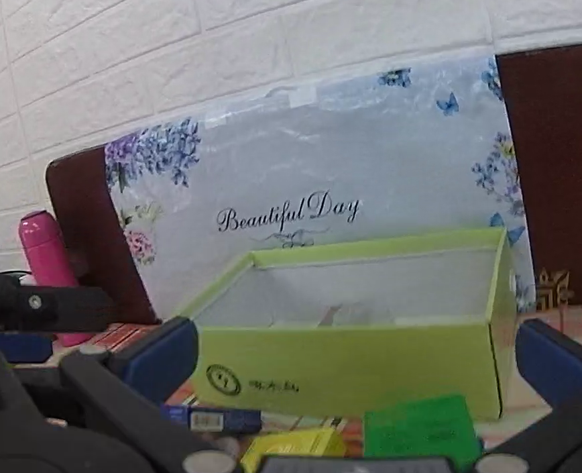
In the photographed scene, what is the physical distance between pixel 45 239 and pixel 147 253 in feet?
0.553

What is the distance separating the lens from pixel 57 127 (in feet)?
2.233

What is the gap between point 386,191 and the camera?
18.45 inches

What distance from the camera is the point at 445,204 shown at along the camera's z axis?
447 mm

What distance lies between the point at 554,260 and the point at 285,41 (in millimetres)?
345

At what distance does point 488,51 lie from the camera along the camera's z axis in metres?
0.404

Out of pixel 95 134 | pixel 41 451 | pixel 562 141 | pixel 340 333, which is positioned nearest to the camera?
pixel 41 451

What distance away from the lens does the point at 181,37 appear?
537 mm

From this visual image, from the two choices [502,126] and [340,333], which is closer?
[340,333]

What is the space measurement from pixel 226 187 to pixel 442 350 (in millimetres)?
318

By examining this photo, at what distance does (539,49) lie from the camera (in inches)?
14.42

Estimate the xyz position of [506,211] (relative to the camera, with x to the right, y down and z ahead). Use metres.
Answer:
(0.196, -0.022, 0.425)

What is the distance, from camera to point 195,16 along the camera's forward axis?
1.705 ft

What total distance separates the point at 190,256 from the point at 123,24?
0.305m

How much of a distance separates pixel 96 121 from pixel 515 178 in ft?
1.752

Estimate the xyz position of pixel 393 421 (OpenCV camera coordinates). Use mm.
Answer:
(55, 105, 266)

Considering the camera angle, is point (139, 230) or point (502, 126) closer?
point (502, 126)

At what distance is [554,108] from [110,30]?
20.90 inches

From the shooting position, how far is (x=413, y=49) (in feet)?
1.423

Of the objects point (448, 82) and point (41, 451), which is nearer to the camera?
point (41, 451)

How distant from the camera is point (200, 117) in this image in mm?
540

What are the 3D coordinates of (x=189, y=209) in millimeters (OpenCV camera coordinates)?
(-120, -30, 581)

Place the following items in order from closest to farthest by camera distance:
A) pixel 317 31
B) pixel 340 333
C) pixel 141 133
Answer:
pixel 340 333
pixel 317 31
pixel 141 133
